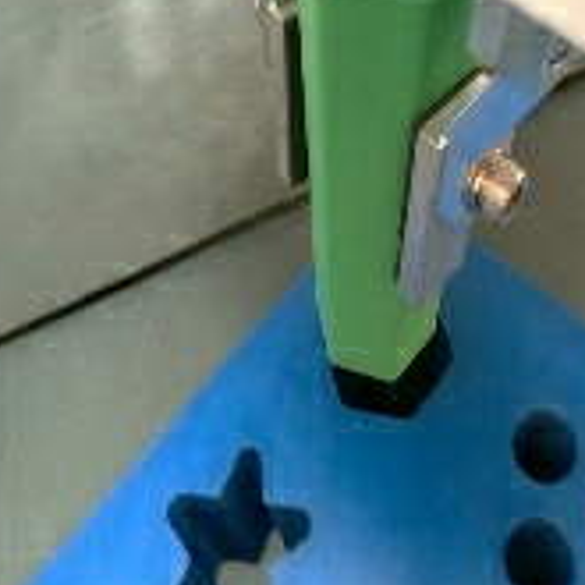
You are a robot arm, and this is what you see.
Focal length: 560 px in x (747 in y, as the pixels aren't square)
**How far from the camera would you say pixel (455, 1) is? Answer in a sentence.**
Seen from the camera, pixel (455, 1) lies at a depth of 10.4 centimetres.

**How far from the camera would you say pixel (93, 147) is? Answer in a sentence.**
Seen from the camera, pixel (93, 147) lies at a depth of 28.0 centimetres.

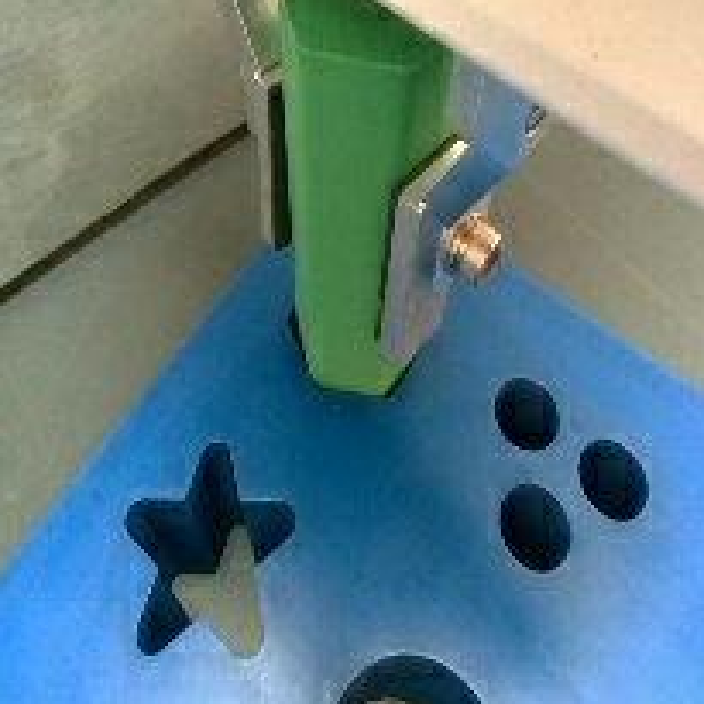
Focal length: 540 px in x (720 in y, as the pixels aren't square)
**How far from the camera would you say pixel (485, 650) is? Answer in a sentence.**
Seen from the camera, pixel (485, 650) lies at a depth of 13.5 centimetres.

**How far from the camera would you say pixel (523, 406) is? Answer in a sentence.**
Seen from the camera, pixel (523, 406) lies at a depth of 17.7 centimetres.

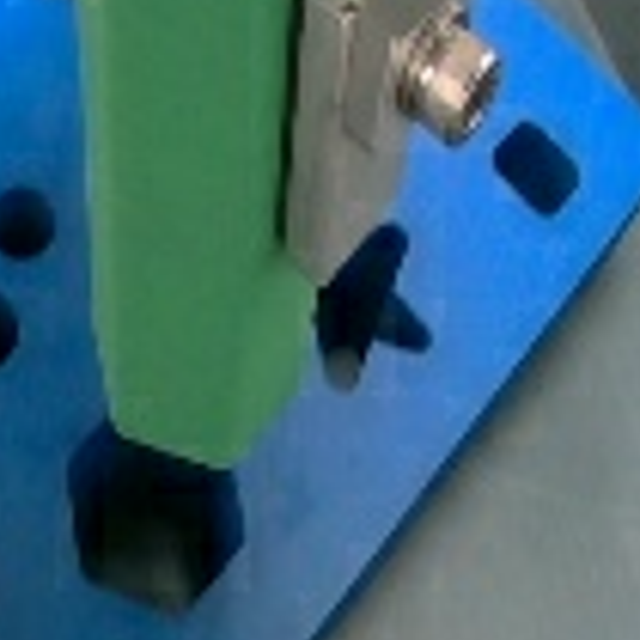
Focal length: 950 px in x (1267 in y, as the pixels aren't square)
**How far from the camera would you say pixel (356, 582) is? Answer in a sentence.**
Seen from the camera, pixel (356, 582) lies at a depth of 22.9 centimetres.

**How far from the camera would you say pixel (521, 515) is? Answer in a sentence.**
Seen from the camera, pixel (521, 515) lies at a depth of 29.8 centimetres.

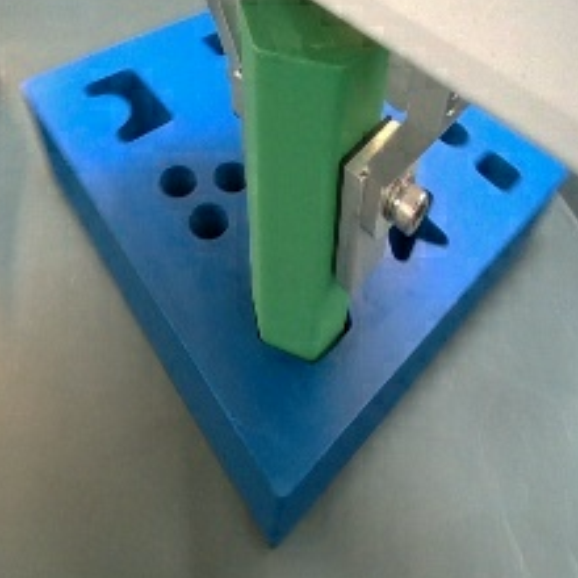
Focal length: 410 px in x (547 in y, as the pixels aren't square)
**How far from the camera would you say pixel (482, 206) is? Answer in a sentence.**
Seen from the camera, pixel (482, 206) lies at a depth of 21.6 centimetres.

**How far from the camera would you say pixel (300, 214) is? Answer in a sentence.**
Seen from the camera, pixel (300, 214) lies at a depth of 12.4 centimetres.

